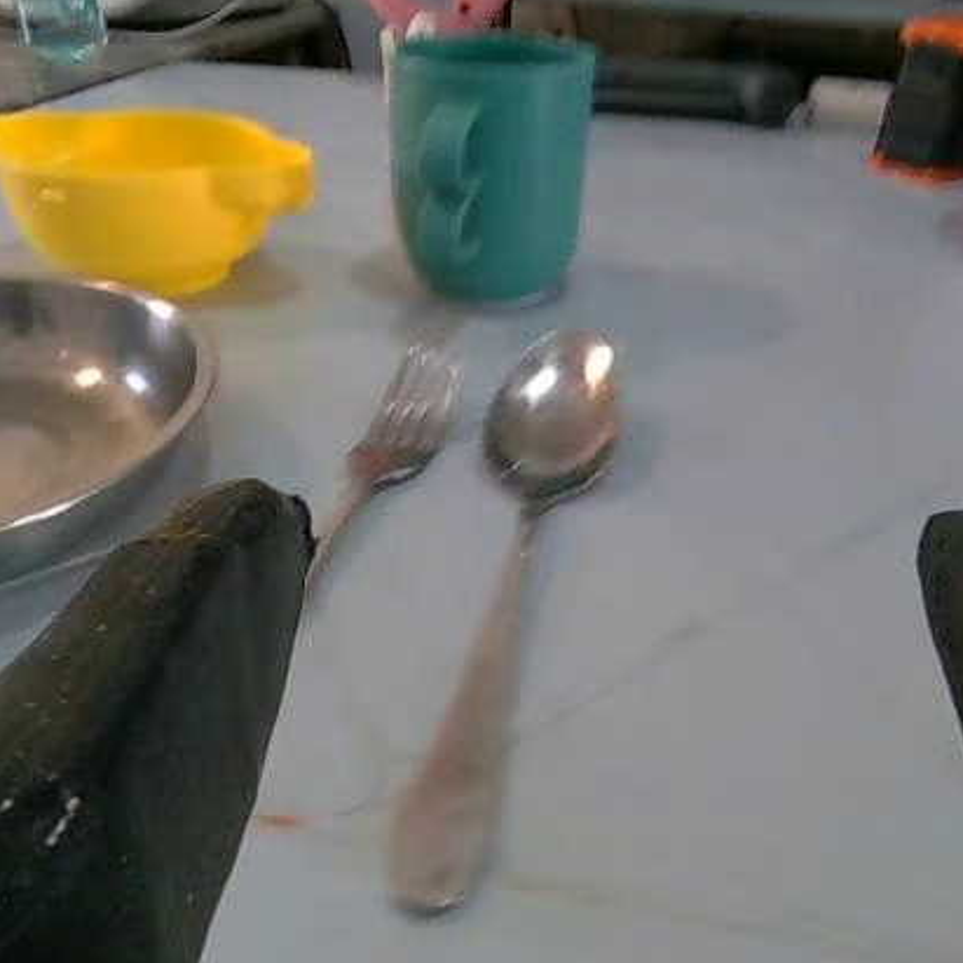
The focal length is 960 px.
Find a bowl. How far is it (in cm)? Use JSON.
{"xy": [90, 186], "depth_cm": 32.4}
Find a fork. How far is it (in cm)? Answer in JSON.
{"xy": [408, 429], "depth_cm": 29.4}
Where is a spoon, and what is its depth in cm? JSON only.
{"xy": [554, 413], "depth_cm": 26.8}
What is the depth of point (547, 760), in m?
0.195
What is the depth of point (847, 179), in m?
0.565
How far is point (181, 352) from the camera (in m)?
0.286
